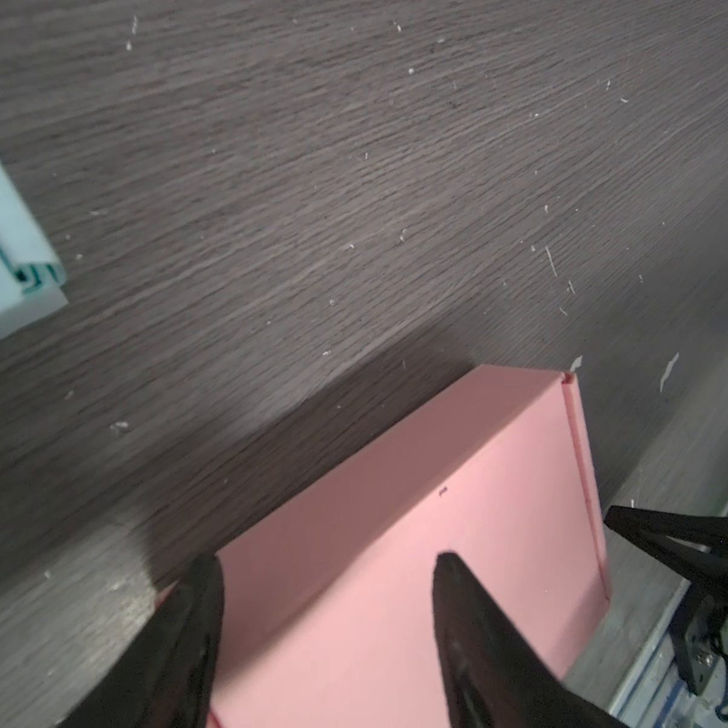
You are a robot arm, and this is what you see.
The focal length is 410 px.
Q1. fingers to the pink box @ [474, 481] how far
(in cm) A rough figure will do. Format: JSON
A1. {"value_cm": 6}

